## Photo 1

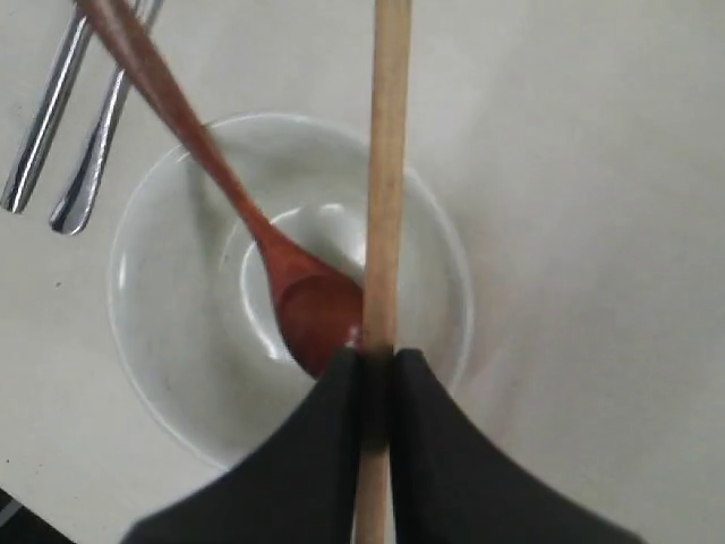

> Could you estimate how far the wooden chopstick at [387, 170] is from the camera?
0.11 metres
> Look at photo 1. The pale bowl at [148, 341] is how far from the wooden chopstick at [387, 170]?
0.14 metres
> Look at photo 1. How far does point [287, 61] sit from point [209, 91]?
0.04 metres
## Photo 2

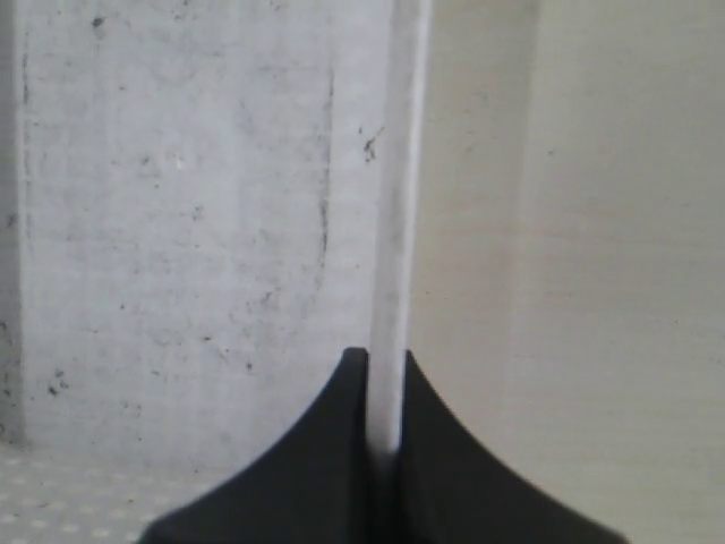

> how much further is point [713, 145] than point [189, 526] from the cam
0.10 metres
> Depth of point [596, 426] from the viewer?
0.16 metres
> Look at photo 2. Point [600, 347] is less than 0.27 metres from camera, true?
yes
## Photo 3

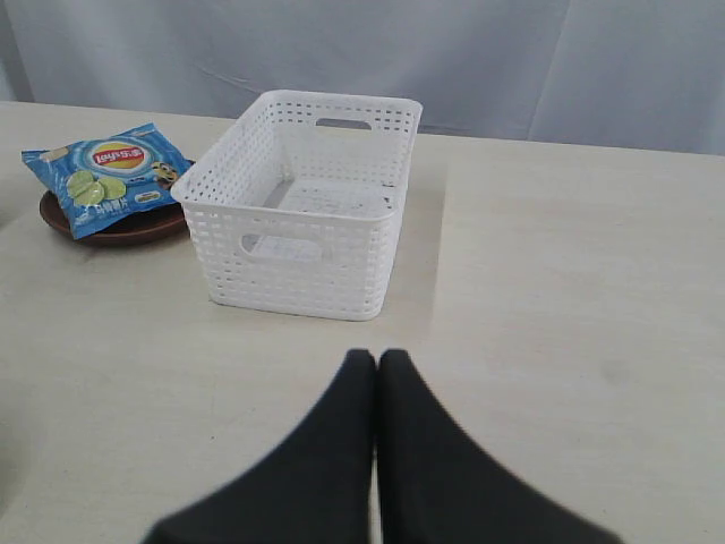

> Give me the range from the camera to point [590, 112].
0.94 metres
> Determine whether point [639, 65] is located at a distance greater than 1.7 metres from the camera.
no
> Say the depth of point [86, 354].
0.36 metres
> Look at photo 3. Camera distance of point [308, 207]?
0.51 metres
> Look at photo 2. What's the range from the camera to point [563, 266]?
0.16 metres
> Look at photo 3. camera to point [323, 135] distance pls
0.53 metres
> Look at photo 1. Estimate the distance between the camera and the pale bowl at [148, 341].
0.21 metres
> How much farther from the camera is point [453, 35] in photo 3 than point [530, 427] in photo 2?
0.75 metres
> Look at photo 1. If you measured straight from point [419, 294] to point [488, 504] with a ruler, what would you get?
0.16 metres
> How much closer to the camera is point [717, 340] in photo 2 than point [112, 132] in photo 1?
0.10 metres
